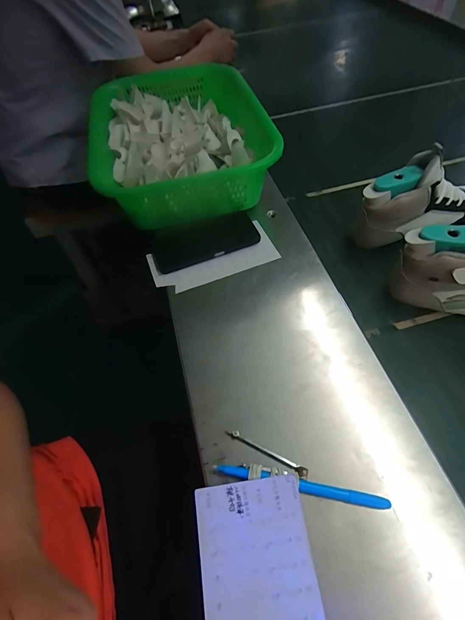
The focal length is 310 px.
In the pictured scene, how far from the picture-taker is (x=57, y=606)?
18.6 centimetres

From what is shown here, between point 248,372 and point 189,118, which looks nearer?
point 248,372

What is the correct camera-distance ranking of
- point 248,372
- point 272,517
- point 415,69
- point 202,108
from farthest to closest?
point 415,69
point 202,108
point 248,372
point 272,517

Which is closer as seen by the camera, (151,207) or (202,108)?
(151,207)

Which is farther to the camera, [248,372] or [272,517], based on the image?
[248,372]

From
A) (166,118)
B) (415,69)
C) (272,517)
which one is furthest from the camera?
(415,69)

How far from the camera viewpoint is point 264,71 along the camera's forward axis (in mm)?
968

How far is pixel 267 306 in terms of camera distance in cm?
44.0

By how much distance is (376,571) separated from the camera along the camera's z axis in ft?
0.898

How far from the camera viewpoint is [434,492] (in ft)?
0.998

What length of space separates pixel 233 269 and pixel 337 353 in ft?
0.635

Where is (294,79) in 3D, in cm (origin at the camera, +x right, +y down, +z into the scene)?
(20.3, -75.6, 102.4)

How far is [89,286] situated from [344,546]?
43.67 inches

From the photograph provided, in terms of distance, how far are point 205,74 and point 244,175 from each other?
353mm

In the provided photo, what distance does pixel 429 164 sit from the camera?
425mm

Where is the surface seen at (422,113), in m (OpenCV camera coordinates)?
(0.522, -0.540, 0.860)

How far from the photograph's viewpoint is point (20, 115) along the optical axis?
2.302ft

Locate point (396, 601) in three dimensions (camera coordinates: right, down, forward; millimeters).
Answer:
(138, 245, 262)

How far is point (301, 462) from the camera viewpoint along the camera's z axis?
326 millimetres

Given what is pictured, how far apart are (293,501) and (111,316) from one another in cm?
113.8

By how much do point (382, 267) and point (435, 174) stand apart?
0.142 m

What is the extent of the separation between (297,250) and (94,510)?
0.432m

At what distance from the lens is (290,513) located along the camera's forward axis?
0.293 metres
